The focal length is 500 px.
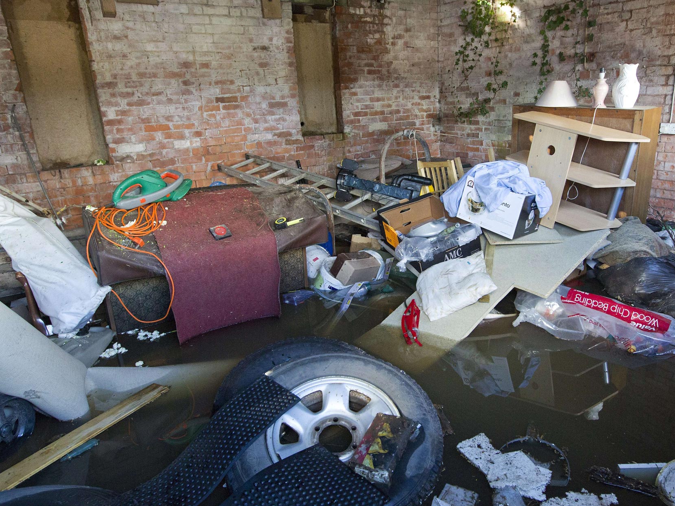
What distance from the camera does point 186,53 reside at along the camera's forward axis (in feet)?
18.3

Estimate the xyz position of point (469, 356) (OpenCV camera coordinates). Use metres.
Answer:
(0.84, 0.66, 3.10)

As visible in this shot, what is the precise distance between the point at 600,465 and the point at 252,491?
1.55 meters

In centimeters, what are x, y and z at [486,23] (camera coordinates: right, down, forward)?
(195, -300, 650)

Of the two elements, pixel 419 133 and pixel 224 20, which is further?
pixel 419 133

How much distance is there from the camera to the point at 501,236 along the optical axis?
4010mm

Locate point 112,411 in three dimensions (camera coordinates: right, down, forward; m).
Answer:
(-1.21, 0.86, 2.73)

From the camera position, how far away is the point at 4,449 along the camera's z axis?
258 cm

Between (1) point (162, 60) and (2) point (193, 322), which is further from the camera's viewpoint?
(1) point (162, 60)

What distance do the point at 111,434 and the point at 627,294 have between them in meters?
3.51

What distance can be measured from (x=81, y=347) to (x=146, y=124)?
2939 millimetres

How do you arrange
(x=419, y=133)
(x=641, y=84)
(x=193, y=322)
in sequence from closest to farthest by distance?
(x=193, y=322) → (x=641, y=84) → (x=419, y=133)

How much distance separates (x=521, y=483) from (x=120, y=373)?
7.78ft

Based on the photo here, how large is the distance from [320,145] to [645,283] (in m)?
4.30

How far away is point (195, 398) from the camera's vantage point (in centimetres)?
288

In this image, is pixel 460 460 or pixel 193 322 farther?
pixel 193 322

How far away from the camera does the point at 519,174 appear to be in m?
3.87

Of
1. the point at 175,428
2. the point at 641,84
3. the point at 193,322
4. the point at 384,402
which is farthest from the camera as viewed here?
the point at 641,84

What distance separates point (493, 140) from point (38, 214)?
539cm

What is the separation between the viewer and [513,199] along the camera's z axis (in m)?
3.82

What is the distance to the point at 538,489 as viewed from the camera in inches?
80.8

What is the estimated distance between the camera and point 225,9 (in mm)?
5712

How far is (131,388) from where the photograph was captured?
9.90 ft
